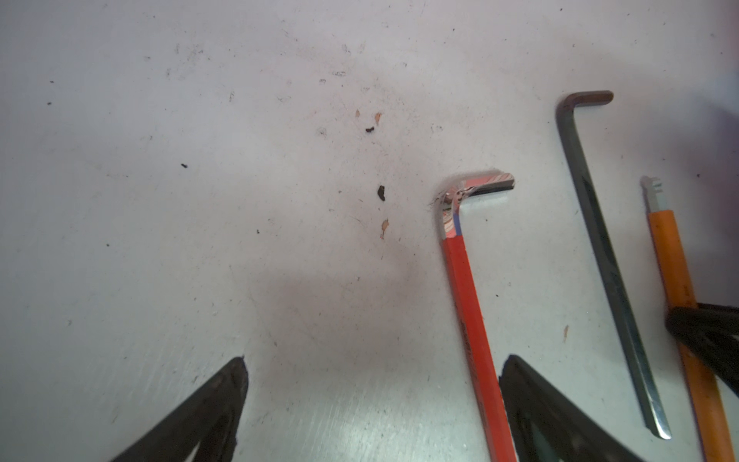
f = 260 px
### What depth does the camera see the spot at (76, 278) at in m?
0.120 metres

### So how far away from us is the spot at (572, 135) in this picture in m?
0.171 metres

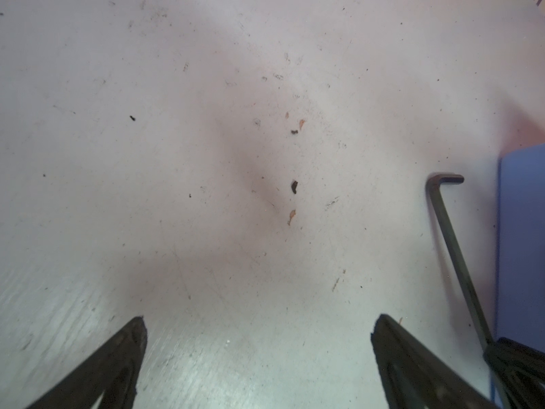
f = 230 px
### What depth does the camera see the spot at (489, 65) at in m?
0.285 metres

### So how far away from us is the spot at (493, 225) in this picture in m?
0.256 metres

